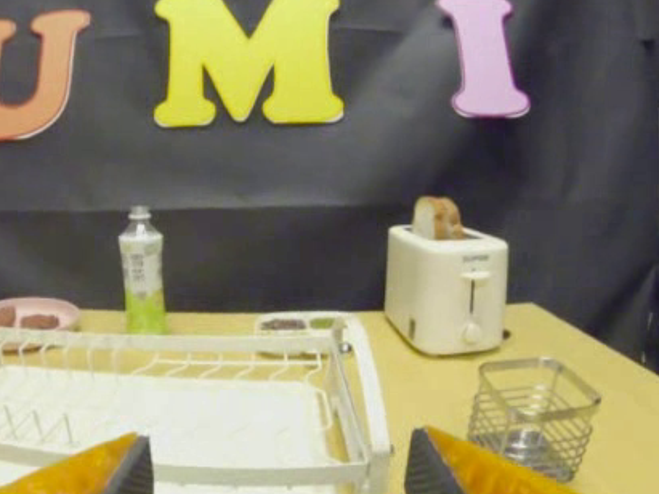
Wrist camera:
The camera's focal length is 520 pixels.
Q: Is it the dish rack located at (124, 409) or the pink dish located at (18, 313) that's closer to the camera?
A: dish rack
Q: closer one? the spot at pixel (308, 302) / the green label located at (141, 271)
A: green label located at (141, 271)
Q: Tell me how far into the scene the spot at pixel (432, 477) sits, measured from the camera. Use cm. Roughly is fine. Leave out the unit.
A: 12
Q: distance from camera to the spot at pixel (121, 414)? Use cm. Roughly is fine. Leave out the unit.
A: 43
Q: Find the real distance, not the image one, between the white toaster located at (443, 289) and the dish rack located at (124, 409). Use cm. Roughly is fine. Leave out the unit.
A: 40
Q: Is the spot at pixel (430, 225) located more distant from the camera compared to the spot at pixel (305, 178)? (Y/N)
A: N
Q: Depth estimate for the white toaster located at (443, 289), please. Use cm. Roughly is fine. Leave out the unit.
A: 63
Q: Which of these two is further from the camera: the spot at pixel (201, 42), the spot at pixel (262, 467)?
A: spot at pixel (201, 42)
